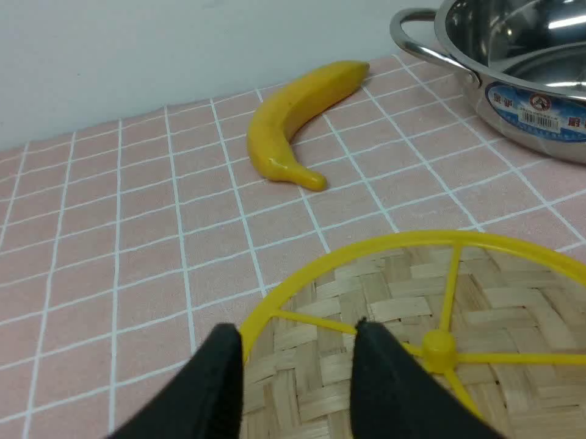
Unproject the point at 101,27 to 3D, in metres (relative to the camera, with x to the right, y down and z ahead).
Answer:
(-0.174, -0.175, 0.502)

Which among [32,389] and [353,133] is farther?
[353,133]

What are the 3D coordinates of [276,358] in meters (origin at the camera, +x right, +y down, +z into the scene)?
(-0.008, 0.068, 0.266)

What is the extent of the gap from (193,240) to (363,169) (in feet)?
0.450

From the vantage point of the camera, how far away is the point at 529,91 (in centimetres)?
33.5

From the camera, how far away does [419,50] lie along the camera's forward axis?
392mm

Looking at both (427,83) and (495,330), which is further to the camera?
(427,83)

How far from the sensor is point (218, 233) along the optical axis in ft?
1.270

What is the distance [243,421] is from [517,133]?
0.268m

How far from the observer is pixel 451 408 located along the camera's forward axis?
82 millimetres

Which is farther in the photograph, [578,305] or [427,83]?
[427,83]

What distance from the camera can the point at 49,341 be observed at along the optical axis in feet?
1.089

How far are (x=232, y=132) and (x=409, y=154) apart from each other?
0.165 meters

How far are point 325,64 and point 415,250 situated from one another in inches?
12.25

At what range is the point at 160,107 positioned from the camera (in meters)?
0.562

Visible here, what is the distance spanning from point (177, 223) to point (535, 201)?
0.244m

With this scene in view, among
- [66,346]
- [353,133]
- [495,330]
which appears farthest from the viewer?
[353,133]

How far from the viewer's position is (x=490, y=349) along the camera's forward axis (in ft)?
0.791

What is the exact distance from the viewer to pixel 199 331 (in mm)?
318

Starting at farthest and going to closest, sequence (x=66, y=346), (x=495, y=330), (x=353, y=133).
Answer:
1. (x=353, y=133)
2. (x=66, y=346)
3. (x=495, y=330)

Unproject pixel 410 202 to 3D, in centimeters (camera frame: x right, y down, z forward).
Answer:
(8.0, -1.2, 37.6)

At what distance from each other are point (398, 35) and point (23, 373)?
335 millimetres

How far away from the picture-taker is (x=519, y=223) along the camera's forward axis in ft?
1.122
